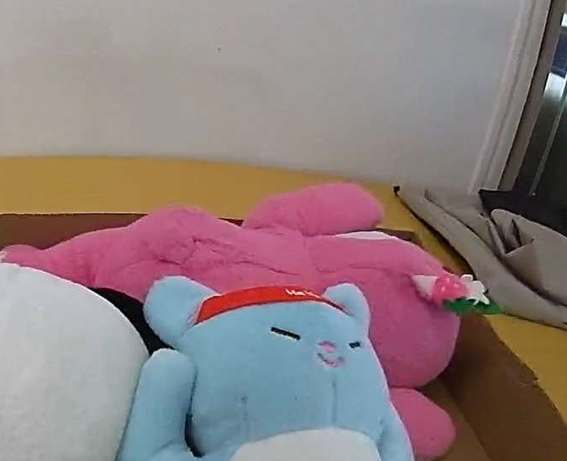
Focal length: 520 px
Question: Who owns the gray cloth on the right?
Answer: Can't tell from the photo.

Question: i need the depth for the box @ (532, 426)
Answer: Approximately 34.6 cm

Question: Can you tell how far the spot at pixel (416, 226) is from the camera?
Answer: Approximately 81.5 cm

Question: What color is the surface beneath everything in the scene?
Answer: The surface is yellow.

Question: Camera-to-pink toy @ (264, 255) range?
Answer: Approximately 35.9 cm

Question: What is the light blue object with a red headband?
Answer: A plush toy animal

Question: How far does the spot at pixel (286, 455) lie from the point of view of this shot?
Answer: Approximately 20.8 cm

